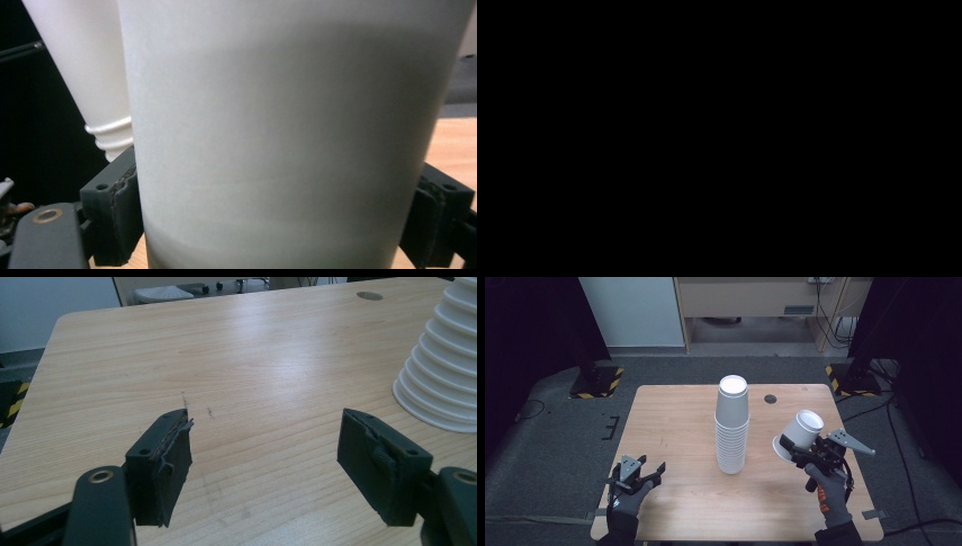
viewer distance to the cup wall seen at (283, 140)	1.8 inches.
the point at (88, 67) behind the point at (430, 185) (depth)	4.2 inches.
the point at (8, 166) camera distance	42.9 inches.
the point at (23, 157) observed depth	44.3 inches.
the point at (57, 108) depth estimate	47.5 inches.
